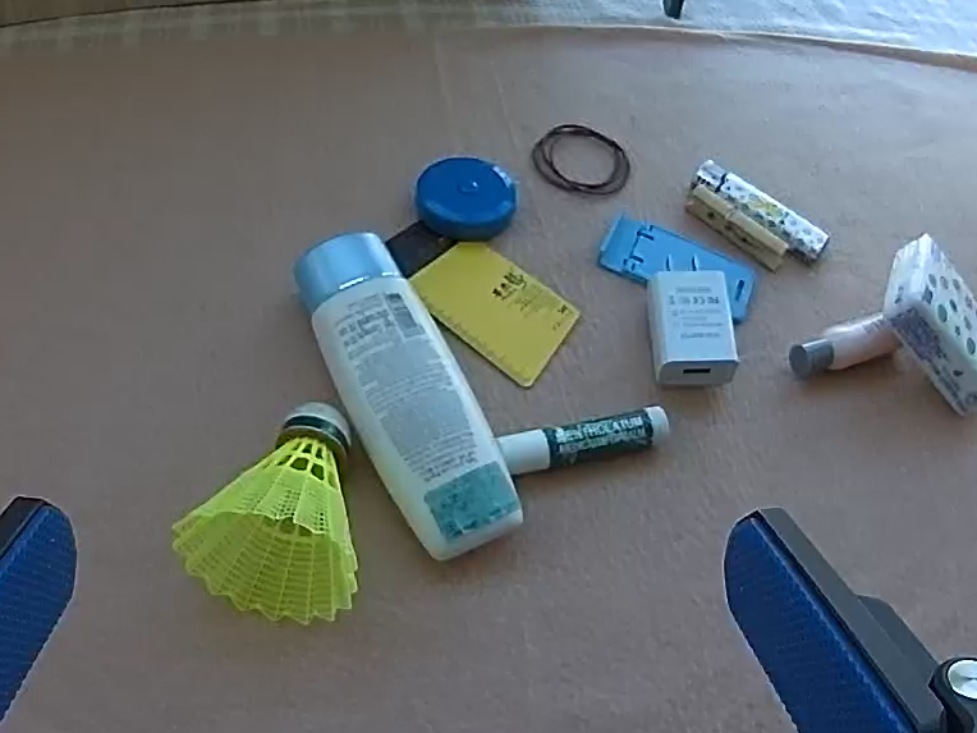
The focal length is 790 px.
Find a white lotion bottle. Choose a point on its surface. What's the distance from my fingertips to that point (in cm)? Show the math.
Where the fingertips would meet: pixel (400, 479), depth ≈ 13.1 cm
White lotion bottle: pixel (414, 415), depth ≈ 28.7 cm
Forward = object depth − fingertip depth = 28.7 − 13.1 = 15.6 cm
Right of the fingertips ≈ 0.5 cm
Down from the fingertips ≈ 1.7 cm
Distance = √(forward² + right² + down²) = √(15.6² + 0.5² + 1.7²) = 15.7 cm
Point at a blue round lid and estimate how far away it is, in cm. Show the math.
Location: (464, 195)
Opposite edges: (416, 198), (515, 198)
Apparent span = 515 − 416 = 99 px
Actual span ≈ 4.9 cm
Depth = focal length × actual span / apparent span = 790 × 4.9 / 99 = 39.1 cm
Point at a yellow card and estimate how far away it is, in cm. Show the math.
Location: (486, 298)
Opposite edges: (433, 261), (554, 351)
Apparent span = √((554 − 433)² + (351 − 261)²) = 151 px
Actual span ≈ 7.1 cm
Depth = focal length × actual span / apparent span = 790 × 7.1 / 151 = 37.1 cm
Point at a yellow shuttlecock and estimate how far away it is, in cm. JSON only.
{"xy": [273, 548], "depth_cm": 23.6}
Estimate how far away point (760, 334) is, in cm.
34.7
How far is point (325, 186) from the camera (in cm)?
40.3
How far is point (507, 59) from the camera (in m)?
0.485
